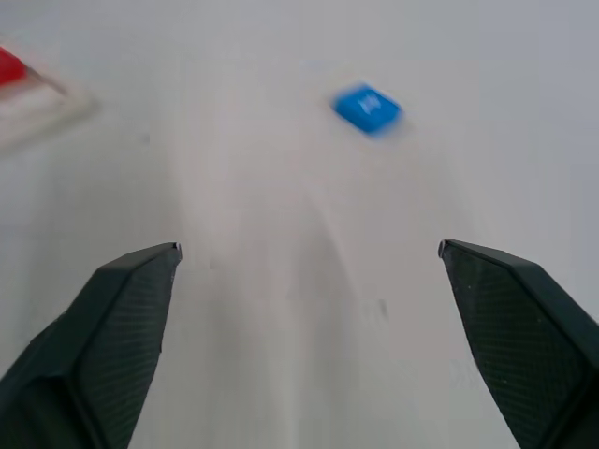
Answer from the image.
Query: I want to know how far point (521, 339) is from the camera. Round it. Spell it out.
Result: Seven centimetres
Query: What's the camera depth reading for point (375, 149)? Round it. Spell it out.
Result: Twenty-two centimetres
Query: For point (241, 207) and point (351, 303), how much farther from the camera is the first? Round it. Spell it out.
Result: Three centimetres
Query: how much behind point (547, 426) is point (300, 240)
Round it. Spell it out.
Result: Eleven centimetres
